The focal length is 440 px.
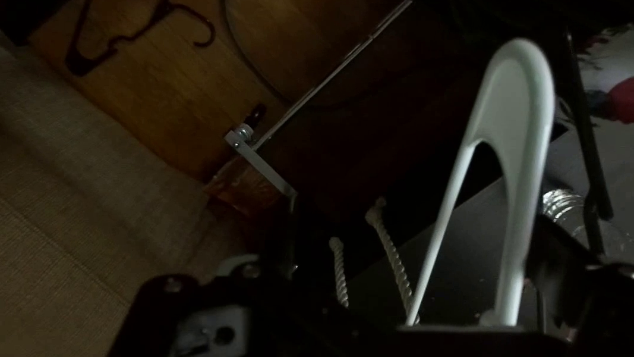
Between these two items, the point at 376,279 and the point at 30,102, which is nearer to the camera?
the point at 376,279

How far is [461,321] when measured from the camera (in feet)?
1.777

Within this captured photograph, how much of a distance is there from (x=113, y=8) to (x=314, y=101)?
15.98 inches

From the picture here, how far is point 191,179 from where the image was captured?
93.4cm

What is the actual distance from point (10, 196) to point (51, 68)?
0.383 metres

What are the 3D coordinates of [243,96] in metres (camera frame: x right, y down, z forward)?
(-0.145, -0.164, 0.873)

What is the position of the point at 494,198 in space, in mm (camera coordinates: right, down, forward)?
(195, 22, 477)

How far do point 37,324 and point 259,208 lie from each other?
1.582 feet

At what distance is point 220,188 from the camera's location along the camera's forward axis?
3.050 ft

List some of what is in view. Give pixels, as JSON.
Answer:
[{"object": "white hanger", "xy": [528, 166]}]

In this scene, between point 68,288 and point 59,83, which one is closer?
point 68,288

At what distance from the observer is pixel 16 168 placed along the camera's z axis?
588 mm

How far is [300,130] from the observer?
2.823 feet

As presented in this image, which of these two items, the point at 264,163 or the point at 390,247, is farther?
the point at 264,163

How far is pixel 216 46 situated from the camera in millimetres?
836

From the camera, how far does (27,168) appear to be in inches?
23.74

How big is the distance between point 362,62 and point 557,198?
0.458 metres

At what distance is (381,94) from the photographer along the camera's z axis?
83.9 centimetres
